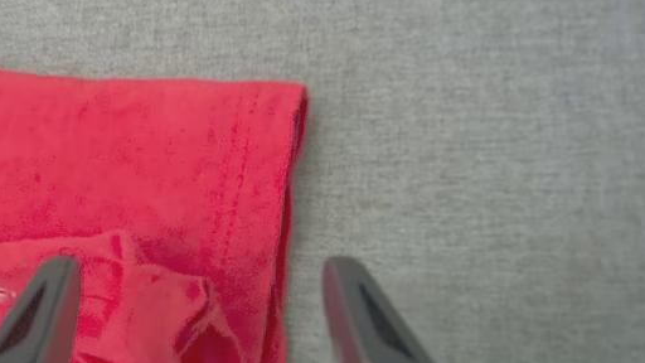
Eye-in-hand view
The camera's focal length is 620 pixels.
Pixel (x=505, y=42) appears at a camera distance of 17.4 centimeters.
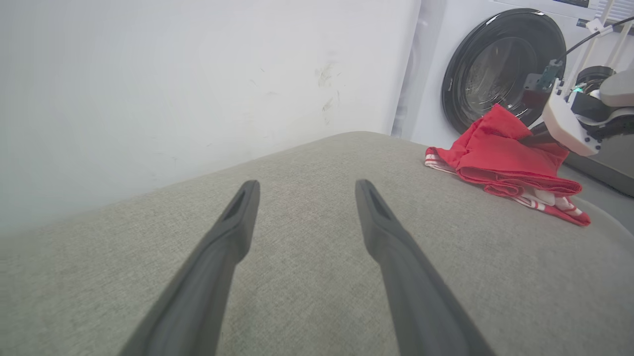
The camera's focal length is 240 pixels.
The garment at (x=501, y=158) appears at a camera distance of 33.2 centimeters.
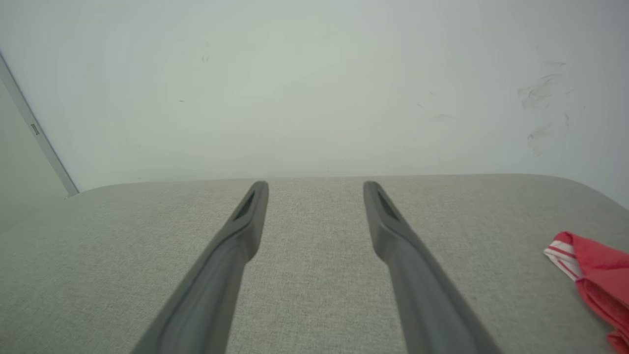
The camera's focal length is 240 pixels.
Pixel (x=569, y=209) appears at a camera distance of 30.5 centimeters.
